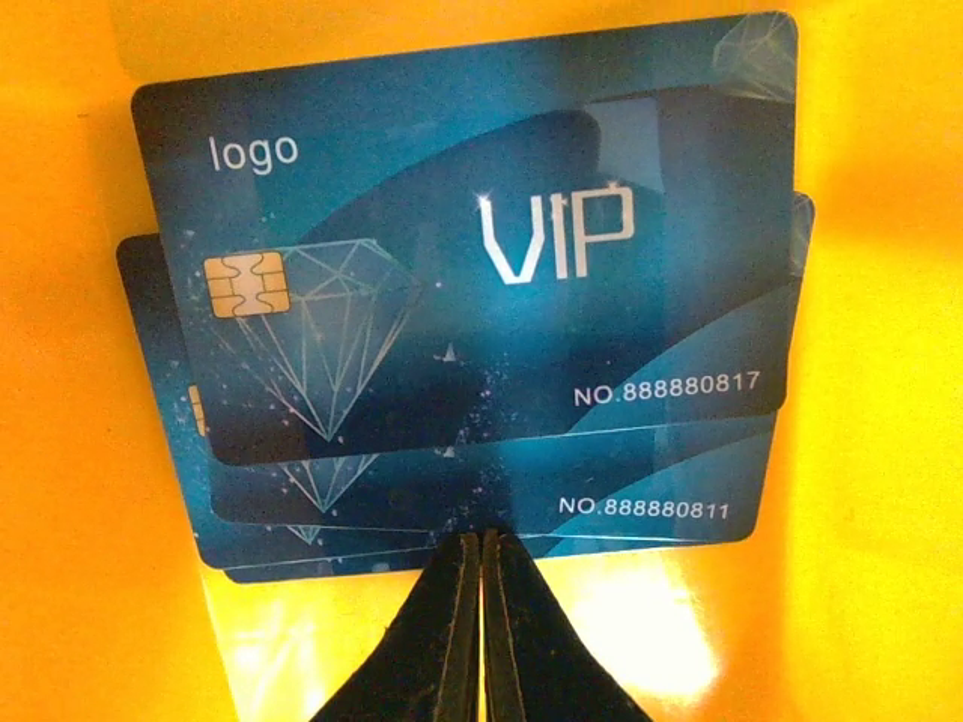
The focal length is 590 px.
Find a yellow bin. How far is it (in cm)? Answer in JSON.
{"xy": [828, 617], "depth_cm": 9.7}
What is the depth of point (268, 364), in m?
0.085
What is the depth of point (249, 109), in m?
0.075
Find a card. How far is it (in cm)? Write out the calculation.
Pixel: (462, 247)
Edges: (173, 284), (791, 212)
Span in pixels = √((791 - 173)² + (284 - 212)²) = 622 px
True span ≈ 8.6 cm
Distance from the camera = focal length · true span / span in pixels = 590 · 8.6 / 622 = 8.2 cm
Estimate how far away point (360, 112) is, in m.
0.075
